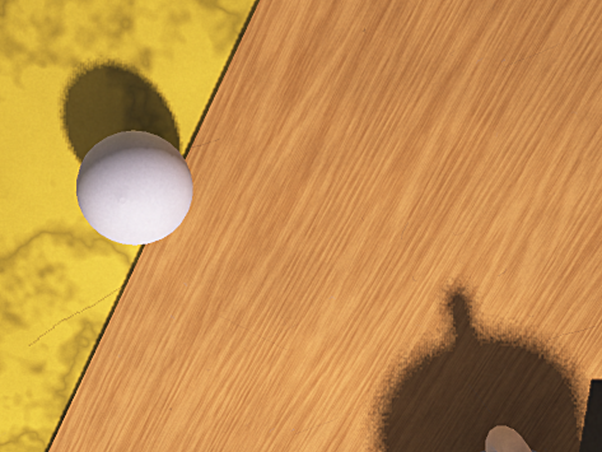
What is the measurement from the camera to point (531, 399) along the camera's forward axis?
0.269m

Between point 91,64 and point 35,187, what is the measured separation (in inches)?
2.01

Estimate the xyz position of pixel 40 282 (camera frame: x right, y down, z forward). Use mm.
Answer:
(-101, 22, 252)

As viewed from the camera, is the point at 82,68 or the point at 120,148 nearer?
the point at 120,148

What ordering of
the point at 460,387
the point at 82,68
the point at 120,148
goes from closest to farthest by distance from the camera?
the point at 120,148 < the point at 82,68 < the point at 460,387

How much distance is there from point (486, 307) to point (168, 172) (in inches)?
5.33

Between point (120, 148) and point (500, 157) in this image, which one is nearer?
point (120, 148)

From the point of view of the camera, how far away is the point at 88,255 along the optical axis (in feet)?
0.818

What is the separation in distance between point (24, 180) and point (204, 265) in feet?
0.242

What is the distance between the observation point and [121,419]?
10.45 inches

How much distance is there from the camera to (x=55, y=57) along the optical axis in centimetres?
23.0

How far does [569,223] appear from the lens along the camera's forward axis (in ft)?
0.820

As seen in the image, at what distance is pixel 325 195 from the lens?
0.244 meters

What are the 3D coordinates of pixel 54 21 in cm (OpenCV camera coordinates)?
(-8.6, -7.2, 22.6)

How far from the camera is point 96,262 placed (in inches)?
9.85

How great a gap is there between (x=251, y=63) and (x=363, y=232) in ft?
0.246

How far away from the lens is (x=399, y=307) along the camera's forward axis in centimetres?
25.7
